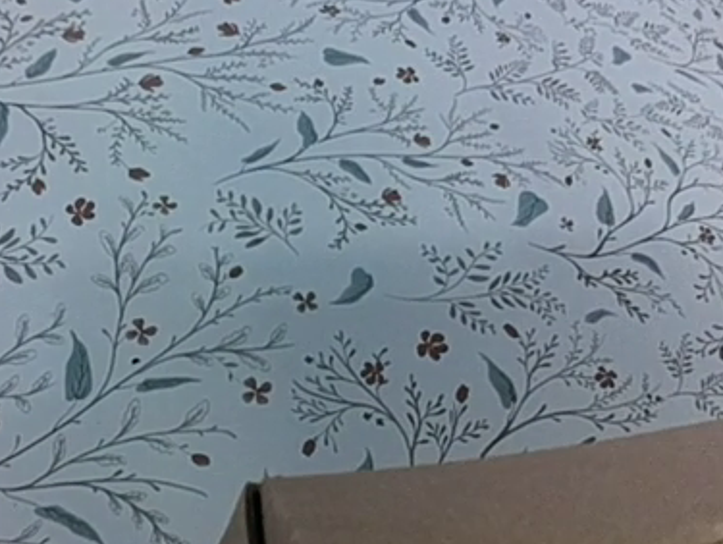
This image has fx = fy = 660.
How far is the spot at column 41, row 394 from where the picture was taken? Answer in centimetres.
27.4 cm
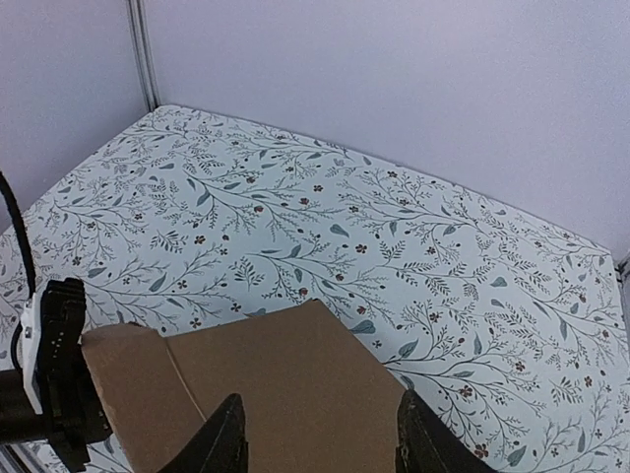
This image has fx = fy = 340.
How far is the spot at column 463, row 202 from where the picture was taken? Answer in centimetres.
56.3 cm
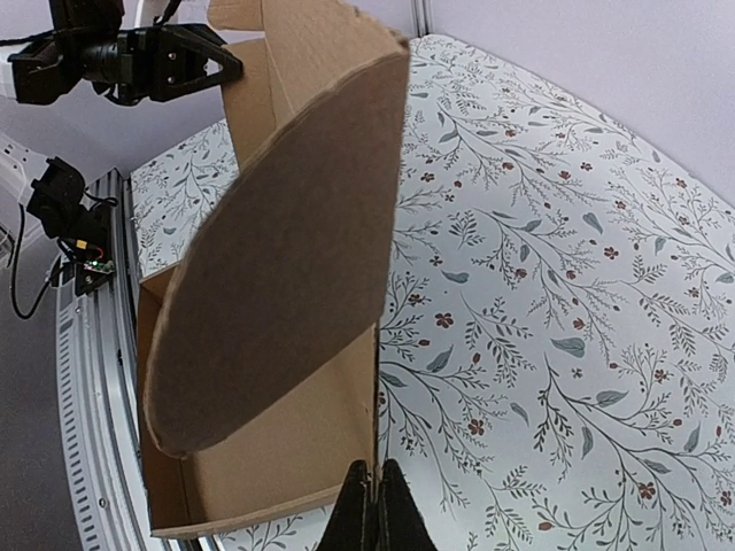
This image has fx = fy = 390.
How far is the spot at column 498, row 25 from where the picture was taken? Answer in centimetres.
59.8 cm
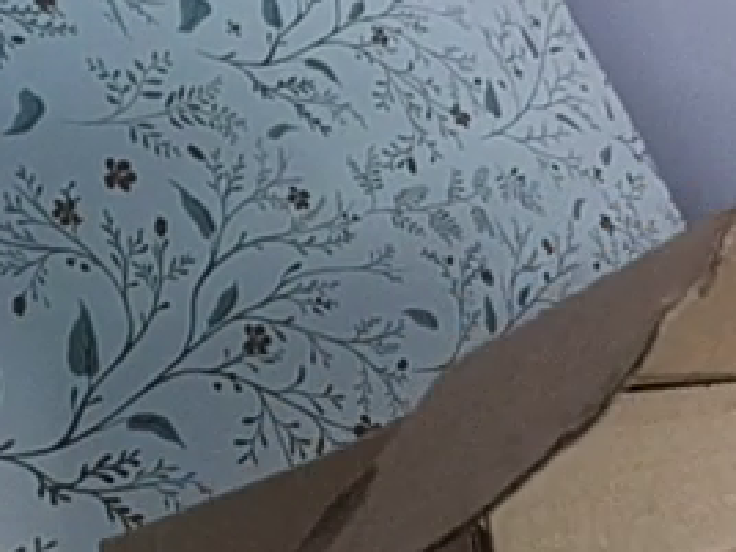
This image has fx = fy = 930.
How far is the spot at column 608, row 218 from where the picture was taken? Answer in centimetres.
70.2 cm
